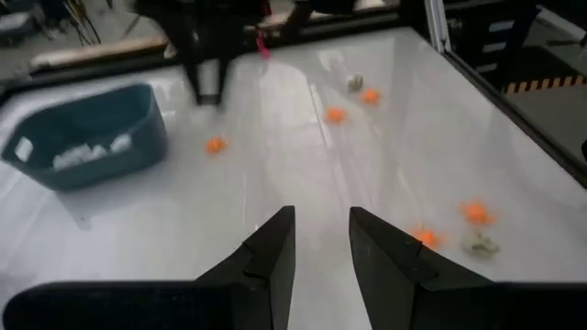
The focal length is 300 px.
### Horizontally, does moving the gripper right lead toward the blue-grey bin @ (88, 120)?
No.

### When the blue-grey bin @ (88, 120) is moved to the orange spider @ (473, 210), does it go right or left in the photo?
right

### On the screen, to get to the blue-grey bin @ (88, 120), which vertical direction does the orange spider need to take?
up

### Quick one: is the blue-grey bin @ (88, 120) closer to the lens than the orange spider, or farther?
farther

